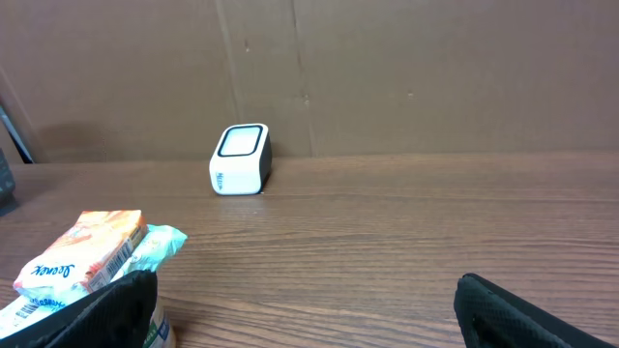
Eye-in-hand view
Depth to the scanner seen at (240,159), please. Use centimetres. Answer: Around 52.2 centimetres.
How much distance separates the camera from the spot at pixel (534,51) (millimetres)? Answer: Around 489 millimetres.
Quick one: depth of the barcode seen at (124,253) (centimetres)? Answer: Around 23.5 centimetres.
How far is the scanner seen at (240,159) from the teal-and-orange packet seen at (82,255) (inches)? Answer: Around 12.6 inches.
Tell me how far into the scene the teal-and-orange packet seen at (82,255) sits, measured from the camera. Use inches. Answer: Around 8.5 inches.
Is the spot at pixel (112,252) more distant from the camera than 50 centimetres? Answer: No.
